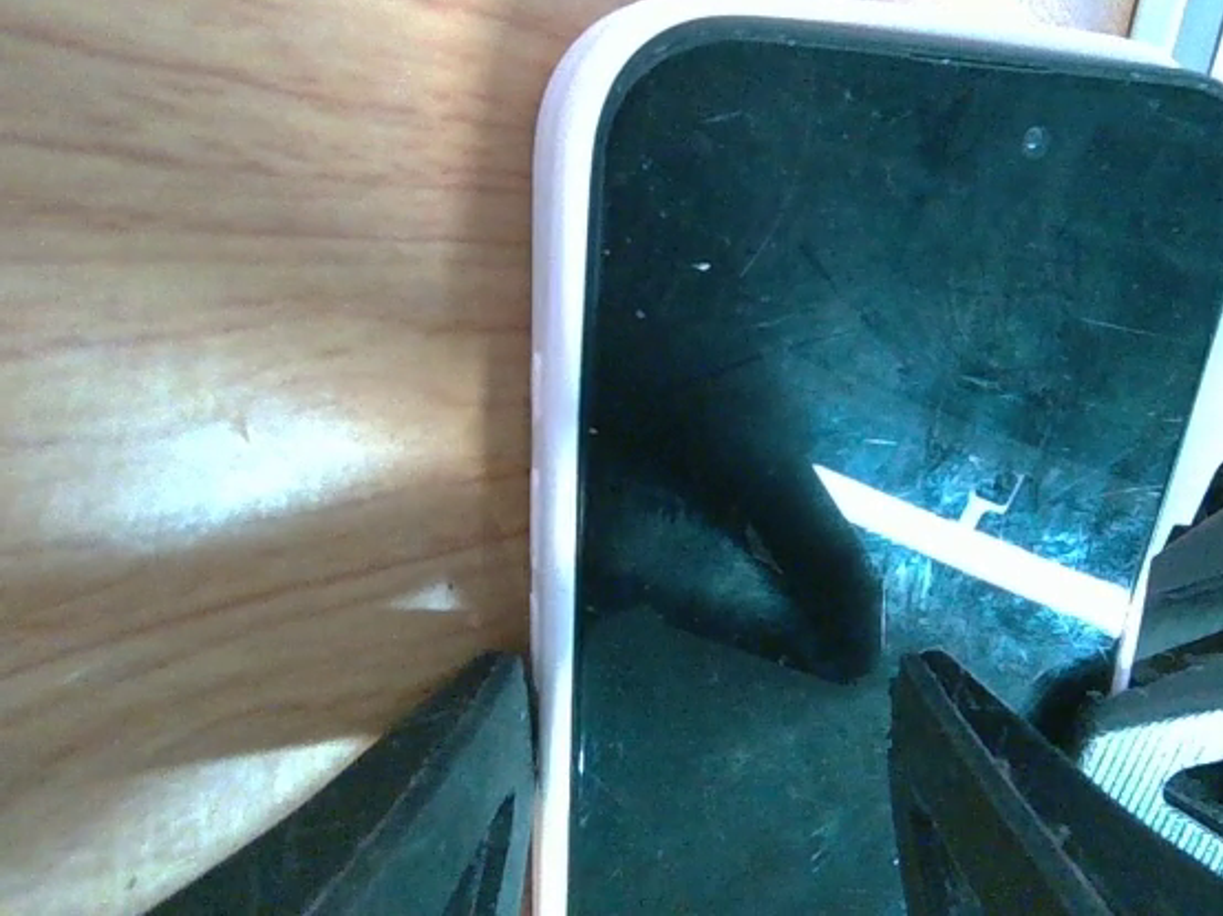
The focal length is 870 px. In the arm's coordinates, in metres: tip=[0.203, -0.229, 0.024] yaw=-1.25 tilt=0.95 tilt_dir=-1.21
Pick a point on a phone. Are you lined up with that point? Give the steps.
Phone: at (886, 270)
Where the gripper would land if lowered straight down: (683, 690)
Error right in the picture ~ 0.024 m
Error up in the picture ~ 0.045 m
Picture right, in the arm's axes = (cos(yaw), sin(yaw)) = (cos(-1.25), sin(-1.25)) = (0.315, -0.949)
Picture up, in the arm's axes = (-sin(yaw), cos(yaw)) = (0.949, 0.315)
Move = error right * picture right + error up * picture up = 0.024 * (0.315, -0.949) + 0.045 * (0.949, 0.315) = (0.050, -0.009) m
Target = tip + move = (0.203, -0.229) + (0.050, -0.009) = (0.253, -0.238) m
Distance to move = sqrt(0.050**2 + (-0.009)**2) = 0.051 m
Lined up (within 0.02 m)? 0.051 >= 0.02, so no
